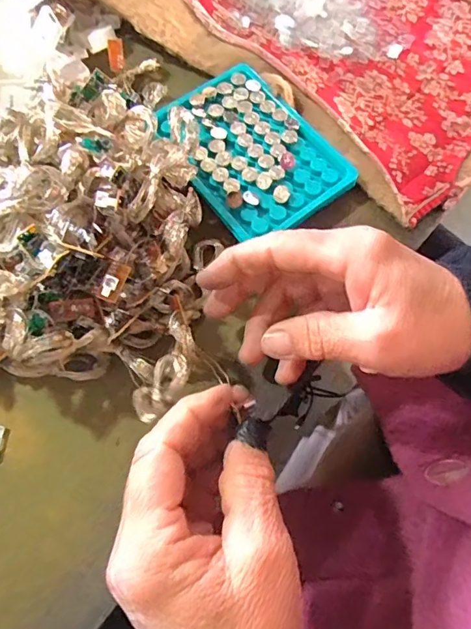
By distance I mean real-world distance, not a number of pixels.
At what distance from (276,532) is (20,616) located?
0.156m

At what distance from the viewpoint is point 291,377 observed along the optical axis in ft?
0.925

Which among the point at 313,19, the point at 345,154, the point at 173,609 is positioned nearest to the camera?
the point at 173,609

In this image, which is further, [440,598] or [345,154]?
[345,154]

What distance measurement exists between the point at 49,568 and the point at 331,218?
10.63 inches

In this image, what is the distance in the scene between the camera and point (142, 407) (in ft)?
0.916

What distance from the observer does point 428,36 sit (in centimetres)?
37.1

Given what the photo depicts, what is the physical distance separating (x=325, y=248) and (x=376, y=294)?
1.32 inches

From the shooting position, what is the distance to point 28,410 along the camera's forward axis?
0.981 feet

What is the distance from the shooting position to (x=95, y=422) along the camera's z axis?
0.970ft

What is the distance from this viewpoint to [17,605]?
0.270 metres

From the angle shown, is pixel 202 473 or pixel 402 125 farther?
pixel 402 125

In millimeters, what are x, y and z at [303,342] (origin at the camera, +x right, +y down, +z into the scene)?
(36, 13, 246)

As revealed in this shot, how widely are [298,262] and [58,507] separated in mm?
190

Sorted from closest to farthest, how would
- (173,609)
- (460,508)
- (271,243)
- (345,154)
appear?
(173,609), (271,243), (460,508), (345,154)

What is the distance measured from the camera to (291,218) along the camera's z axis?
1.044 feet

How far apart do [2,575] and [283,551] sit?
0.165m

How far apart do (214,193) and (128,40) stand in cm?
18.1

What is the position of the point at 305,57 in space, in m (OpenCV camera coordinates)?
(0.057, -0.206, 0.366)

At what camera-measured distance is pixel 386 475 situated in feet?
1.269

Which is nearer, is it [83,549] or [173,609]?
[173,609]

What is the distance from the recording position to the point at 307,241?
0.236 m

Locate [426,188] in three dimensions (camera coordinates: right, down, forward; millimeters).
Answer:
(136, -90, 326)
